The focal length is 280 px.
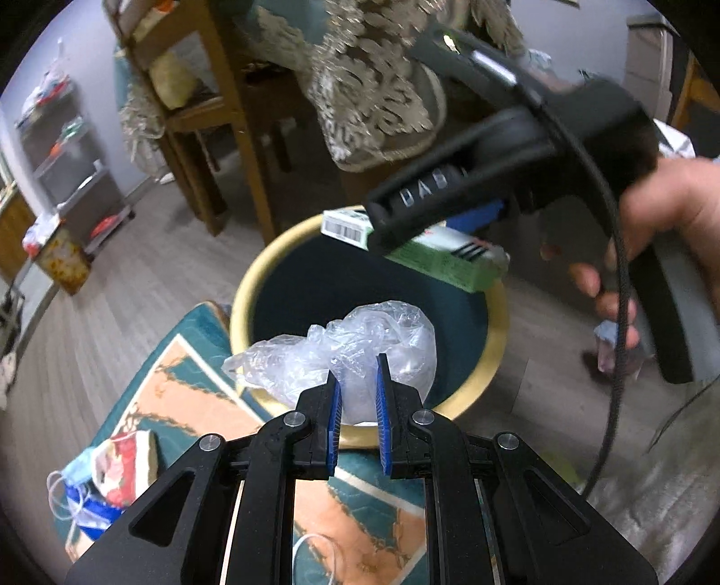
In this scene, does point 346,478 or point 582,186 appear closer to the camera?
point 582,186

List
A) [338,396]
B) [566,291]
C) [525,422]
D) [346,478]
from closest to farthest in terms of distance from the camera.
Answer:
[338,396] < [346,478] < [525,422] < [566,291]

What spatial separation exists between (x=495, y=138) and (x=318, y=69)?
0.29 meters

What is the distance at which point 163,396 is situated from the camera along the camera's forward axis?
231mm

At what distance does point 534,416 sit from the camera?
1.264ft

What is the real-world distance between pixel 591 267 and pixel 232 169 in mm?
1272

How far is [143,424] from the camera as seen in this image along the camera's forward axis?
8.36 inches

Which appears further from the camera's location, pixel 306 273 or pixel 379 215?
pixel 306 273

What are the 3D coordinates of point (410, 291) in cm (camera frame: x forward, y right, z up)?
(38.3, 6.9, 0.8)

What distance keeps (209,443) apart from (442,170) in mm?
122

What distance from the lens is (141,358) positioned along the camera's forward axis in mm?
527

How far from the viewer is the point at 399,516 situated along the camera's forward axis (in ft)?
0.52

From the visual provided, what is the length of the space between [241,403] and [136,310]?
0.69 metres

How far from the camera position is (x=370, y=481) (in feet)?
0.59

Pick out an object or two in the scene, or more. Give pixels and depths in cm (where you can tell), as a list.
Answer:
- box (441, 257)
- draped fringed cloth (374, 90): 23.9 cm
- crumpled clear plastic bag (360, 342)
- red-white wrapper (121, 468)

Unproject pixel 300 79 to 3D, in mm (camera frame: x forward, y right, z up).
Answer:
(336, -97, 350)

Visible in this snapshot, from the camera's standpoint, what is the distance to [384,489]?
17.4 centimetres

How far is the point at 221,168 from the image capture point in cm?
106.3
